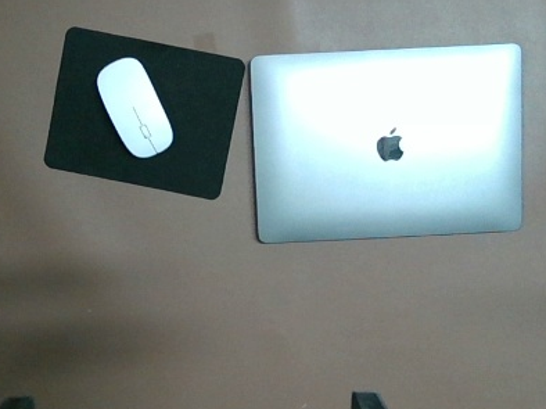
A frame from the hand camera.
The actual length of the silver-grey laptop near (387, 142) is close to 0.30 meters.
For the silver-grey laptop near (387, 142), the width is 0.21 meters.
